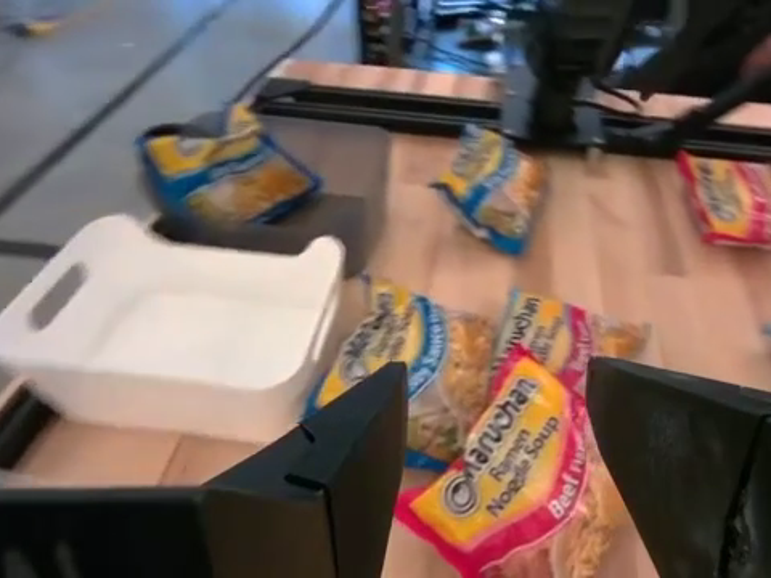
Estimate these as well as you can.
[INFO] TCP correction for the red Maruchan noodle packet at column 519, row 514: 2.8 cm right, 15.1 cm down.
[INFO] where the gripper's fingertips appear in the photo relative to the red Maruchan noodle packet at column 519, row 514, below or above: Above.
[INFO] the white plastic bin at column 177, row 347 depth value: 40.3 cm.
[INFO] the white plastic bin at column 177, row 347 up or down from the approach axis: Down.
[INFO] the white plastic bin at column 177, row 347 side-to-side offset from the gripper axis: 22.2 cm left.
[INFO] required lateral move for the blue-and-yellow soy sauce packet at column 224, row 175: Left.
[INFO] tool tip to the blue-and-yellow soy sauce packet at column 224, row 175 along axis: 38.2 cm.
